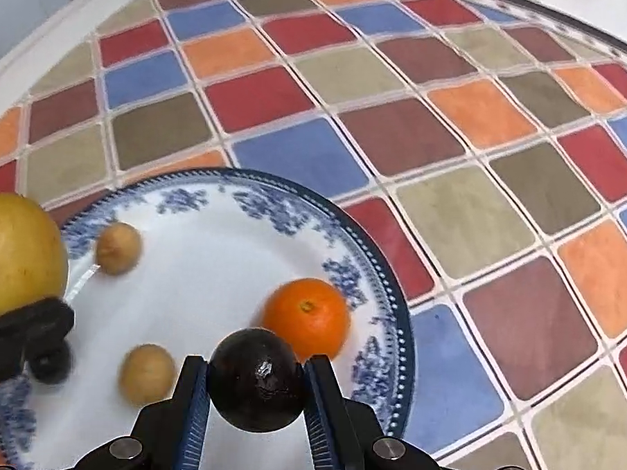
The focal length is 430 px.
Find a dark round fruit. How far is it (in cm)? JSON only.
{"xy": [258, 380], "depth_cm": 10.4}
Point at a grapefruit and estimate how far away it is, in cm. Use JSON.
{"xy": [1, 257], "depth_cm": 11.4}
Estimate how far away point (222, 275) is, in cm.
22.6
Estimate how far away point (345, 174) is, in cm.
25.8
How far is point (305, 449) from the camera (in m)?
0.17
